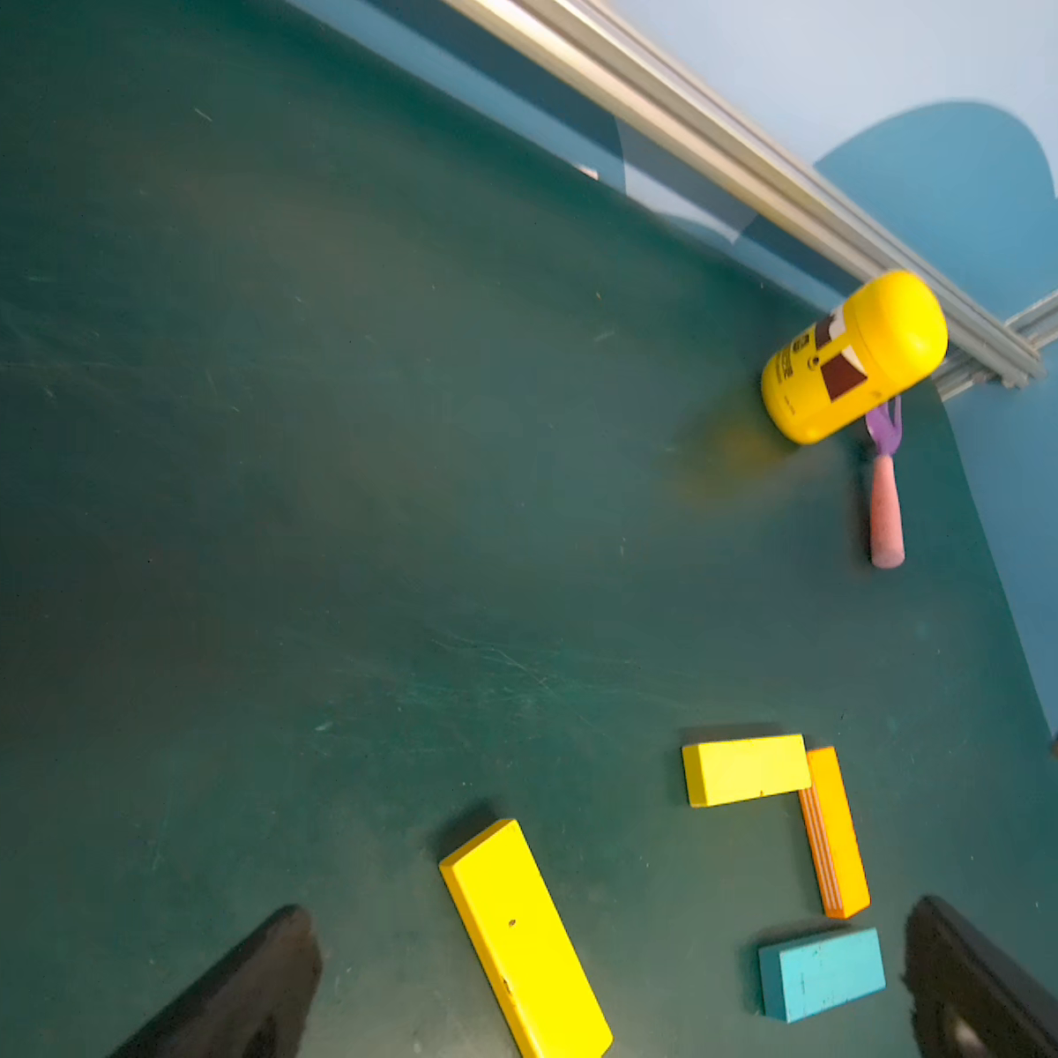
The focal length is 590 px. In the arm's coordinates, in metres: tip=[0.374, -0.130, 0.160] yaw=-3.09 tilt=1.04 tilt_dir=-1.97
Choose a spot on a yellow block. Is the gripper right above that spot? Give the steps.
Yellow block: pixel (495, 883)
Spot straight below the gripper: (357, 867)
Gap right in the image: about 0.047 m
Gap up in the image: about -0.006 m
Image right, in the arm's axes = (cos(yaw), sin(yaw)) = (cos(-3.09), sin(-3.09)) = (-0.999, -0.052)
Image up, in the arm's axes = (-sin(yaw), cos(yaw)) = (0.052, -0.999)
Move = gap right * image right + gap up * image up = 0.047 * (-0.999, -0.052) + (-0.006) * (0.052, -0.999) = (-0.047, 0.004) m
Target = tip + move = (0.374, -0.130) + (-0.047, 0.004) = (0.327, -0.126) m
Distance to move = sqrt((-0.047)^2 + 0.004^2) = 0.047 m
Lined up (within 0.02 m)? 0.047 >= 0.02, so no
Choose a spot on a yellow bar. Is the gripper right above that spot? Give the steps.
Yellow bar: pixel (824, 802)
Spot straight below the gripper: (357, 867)
Gap right in the image: about 0.251 m
Gap up in the image: about 0.025 m
Image right, in the arm's axes = (cos(yaw), sin(yaw)) = (cos(-3.09), sin(-3.09)) = (-0.999, -0.052)
Image up, in the arm's axes = (-sin(yaw), cos(yaw)) = (0.052, -0.999)
Move = gap right * image right + gap up * image up = 0.251 * (-0.999, -0.052) + 0.025 * (0.052, -0.999) = (-0.249, -0.038) m
Target = tip + move = (0.374, -0.130) + (-0.249, -0.038) = (0.125, -0.168) m
Distance to move = sqrt((-0.249)^2 + (-0.038)^2) = 0.252 m
Lined up (within 0.02 m)? 0.252 >= 0.02, so no
